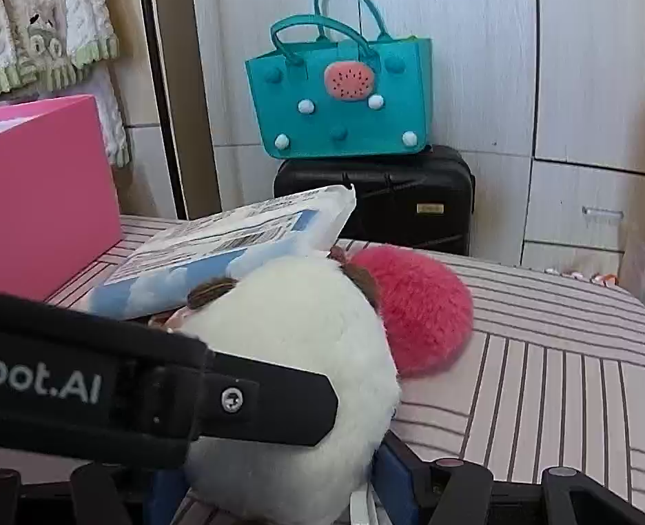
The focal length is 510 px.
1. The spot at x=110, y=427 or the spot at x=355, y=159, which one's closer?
spot at x=110, y=427
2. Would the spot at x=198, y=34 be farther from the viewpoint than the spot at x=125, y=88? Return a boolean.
False
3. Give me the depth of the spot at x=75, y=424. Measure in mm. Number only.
58
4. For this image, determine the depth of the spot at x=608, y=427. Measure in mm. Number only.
188
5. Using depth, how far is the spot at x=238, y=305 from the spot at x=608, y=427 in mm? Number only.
165
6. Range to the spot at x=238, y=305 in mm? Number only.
135
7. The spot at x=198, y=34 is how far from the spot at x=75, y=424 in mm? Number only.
1137
